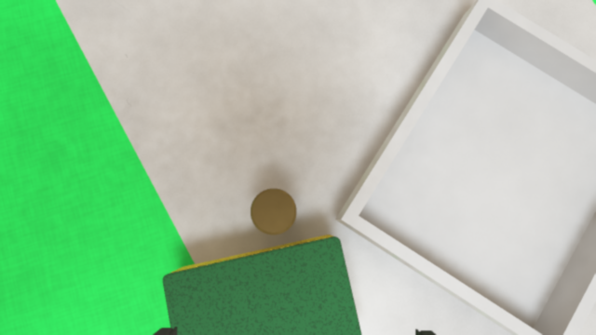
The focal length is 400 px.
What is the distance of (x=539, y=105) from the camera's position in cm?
27.6

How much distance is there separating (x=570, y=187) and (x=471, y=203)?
68 mm

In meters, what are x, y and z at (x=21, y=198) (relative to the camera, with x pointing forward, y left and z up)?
(0.261, 0.178, -0.020)

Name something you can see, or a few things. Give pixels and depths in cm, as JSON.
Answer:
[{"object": "cylinder", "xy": [273, 211], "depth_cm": 22.8}, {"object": "sponge", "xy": [265, 292], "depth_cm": 22.2}, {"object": "tray", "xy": [494, 176], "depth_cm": 26.9}]

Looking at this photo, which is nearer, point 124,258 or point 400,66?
point 124,258

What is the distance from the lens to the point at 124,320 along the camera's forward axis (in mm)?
254

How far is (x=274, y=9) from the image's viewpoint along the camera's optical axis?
283 mm

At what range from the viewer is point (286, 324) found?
0.220 m

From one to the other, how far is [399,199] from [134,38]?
0.688 feet

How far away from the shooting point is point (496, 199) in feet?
0.875

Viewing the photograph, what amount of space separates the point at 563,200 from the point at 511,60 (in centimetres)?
10.0

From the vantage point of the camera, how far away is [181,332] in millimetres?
218

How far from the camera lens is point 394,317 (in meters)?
0.258

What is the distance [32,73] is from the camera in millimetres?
272

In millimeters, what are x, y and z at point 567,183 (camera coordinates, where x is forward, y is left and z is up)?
(269, -180, -11)

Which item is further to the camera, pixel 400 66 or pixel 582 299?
pixel 400 66
